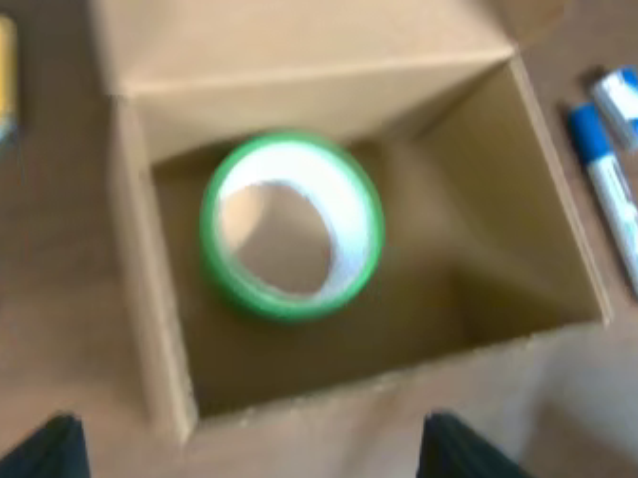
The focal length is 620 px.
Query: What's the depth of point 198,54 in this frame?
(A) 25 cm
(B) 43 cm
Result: (A)
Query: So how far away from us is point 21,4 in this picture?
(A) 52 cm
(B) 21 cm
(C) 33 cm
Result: (C)
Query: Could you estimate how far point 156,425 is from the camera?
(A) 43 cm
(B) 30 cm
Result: (B)
